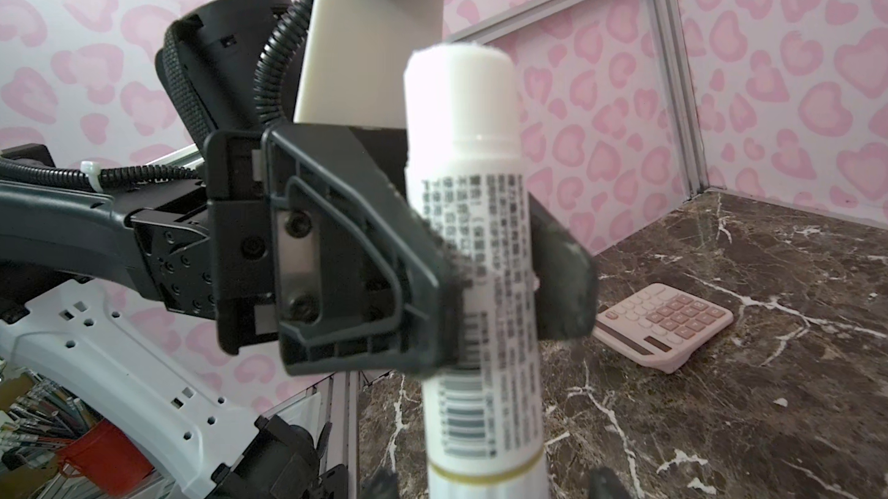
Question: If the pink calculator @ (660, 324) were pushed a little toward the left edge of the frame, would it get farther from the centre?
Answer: no

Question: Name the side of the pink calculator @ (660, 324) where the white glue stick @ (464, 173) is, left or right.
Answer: left

